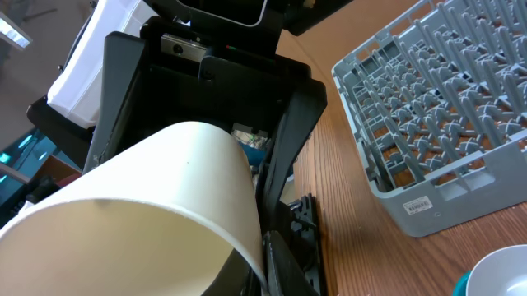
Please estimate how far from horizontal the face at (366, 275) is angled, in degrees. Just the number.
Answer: 0
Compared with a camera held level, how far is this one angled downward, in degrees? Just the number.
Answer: 25
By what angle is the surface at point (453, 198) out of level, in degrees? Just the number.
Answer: 83
